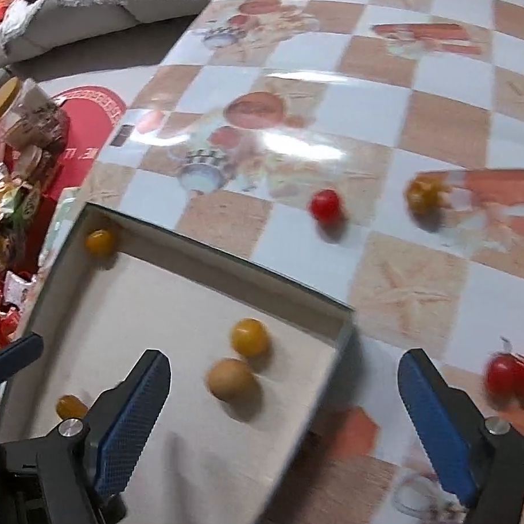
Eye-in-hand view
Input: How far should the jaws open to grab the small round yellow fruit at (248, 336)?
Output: About 0.8 inches.
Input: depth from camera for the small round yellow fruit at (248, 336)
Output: About 7.5 inches.
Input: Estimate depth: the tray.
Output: About 7.3 inches.
